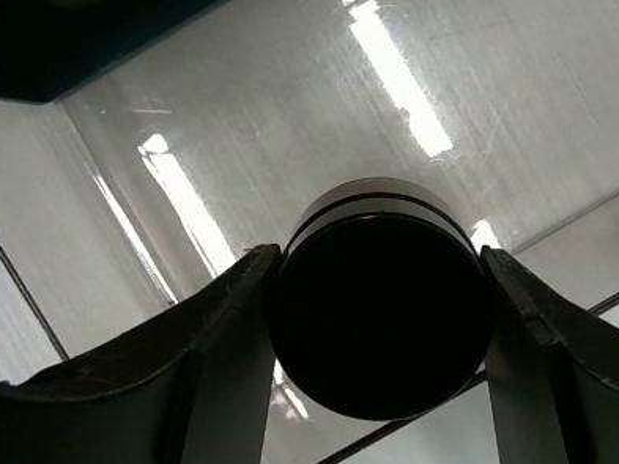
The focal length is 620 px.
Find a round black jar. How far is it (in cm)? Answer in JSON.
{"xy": [381, 343], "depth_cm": 12.1}
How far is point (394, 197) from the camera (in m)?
0.129
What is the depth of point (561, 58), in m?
0.212
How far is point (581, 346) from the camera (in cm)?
8.4
